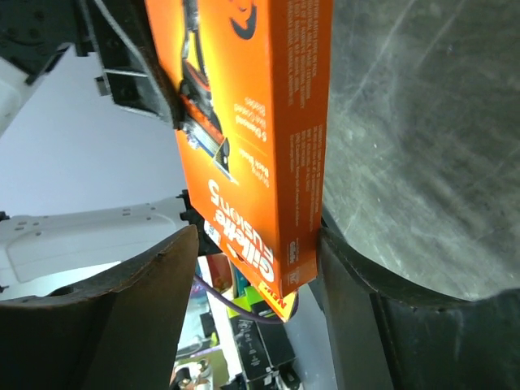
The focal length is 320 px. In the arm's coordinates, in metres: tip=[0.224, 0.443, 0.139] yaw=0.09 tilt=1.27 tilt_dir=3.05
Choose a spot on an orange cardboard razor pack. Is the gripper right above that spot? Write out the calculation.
Orange cardboard razor pack: at (246, 62)
Spot straight below the gripper: (254, 232)
Error right in the picture ≈ -0.001 m
Error up in the picture ≈ 0.077 m
Picture right, in the arm's axes = (cos(yaw), sin(yaw)) = (cos(0.09), sin(0.09)) = (0.996, 0.090)
Picture up, in the arm's axes = (-sin(yaw), cos(yaw)) = (-0.090, 0.996)
Move = error right × picture right + error up × picture up = -0.001 × (0.996, 0.090) + 0.077 × (-0.090, 0.996) = (-0.008, 0.077) m
New position = tip + move = (0.224, 0.443) + (-0.008, 0.077) = (0.216, 0.520) m
Length of the move = √((-0.008)² + 0.077²) = 0.077 m
Lined up (within 0.02 m)? 0.077 ≥ 0.02, so no
